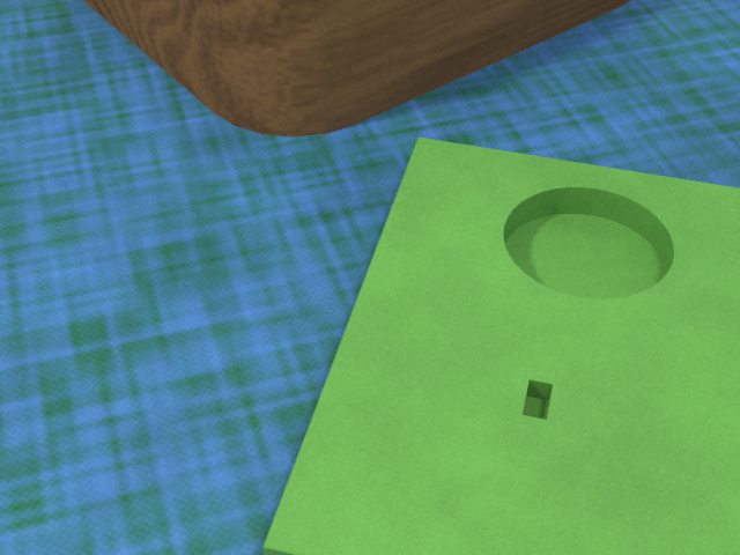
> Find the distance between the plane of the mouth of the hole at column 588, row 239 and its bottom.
~12 millimetres
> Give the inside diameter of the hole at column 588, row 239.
~55 millimetres
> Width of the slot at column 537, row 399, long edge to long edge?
~7 millimetres
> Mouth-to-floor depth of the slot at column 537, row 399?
~7 millimetres
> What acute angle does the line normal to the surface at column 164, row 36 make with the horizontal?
~0°
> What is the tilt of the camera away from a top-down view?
~47°
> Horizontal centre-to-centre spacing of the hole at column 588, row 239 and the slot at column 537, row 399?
~71 millimetres
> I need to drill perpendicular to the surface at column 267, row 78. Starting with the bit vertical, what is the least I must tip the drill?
~90°
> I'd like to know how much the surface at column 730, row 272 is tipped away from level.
~0°
